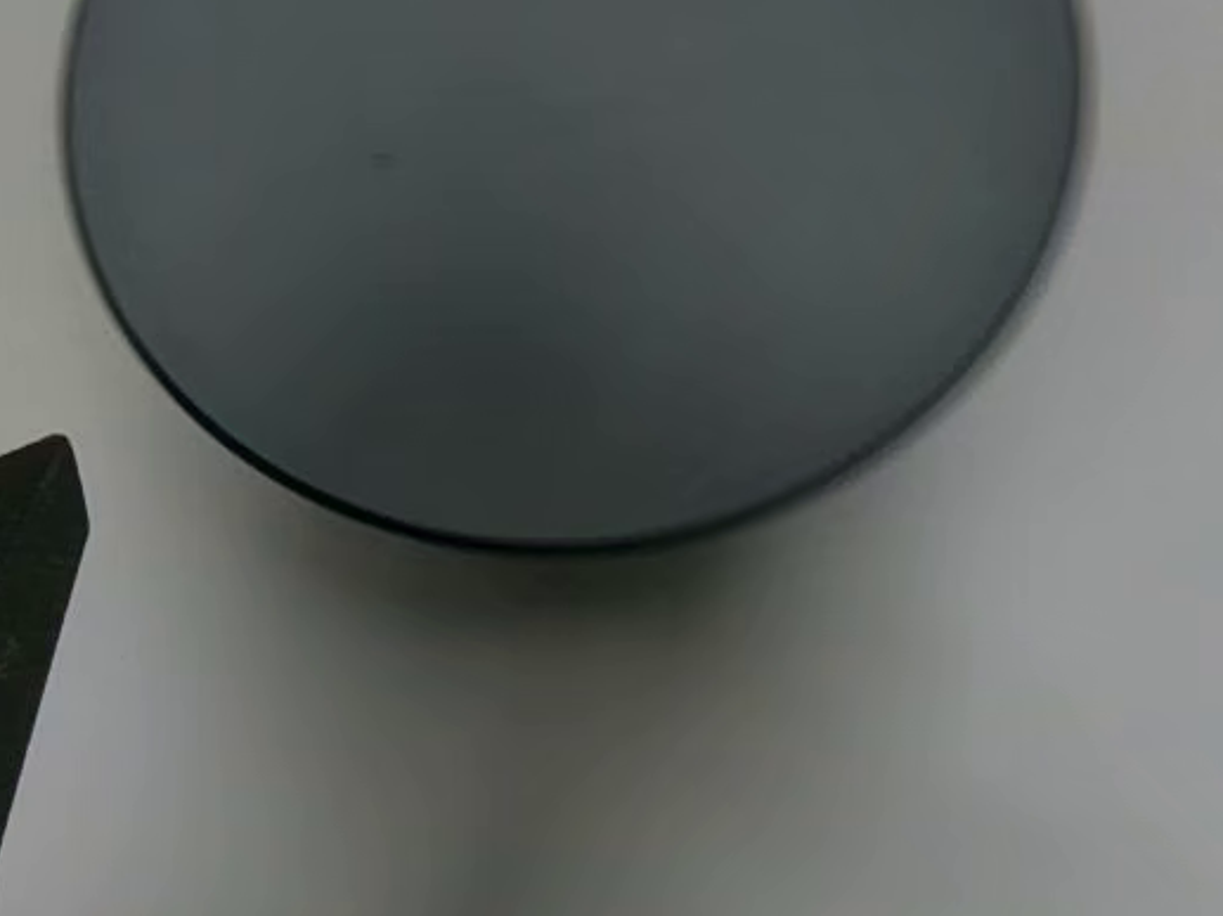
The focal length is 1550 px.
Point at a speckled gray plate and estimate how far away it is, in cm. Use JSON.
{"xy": [576, 100], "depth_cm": 36.9}
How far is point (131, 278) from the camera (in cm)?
34.0
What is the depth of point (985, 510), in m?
0.343
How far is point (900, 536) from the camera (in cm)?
34.2
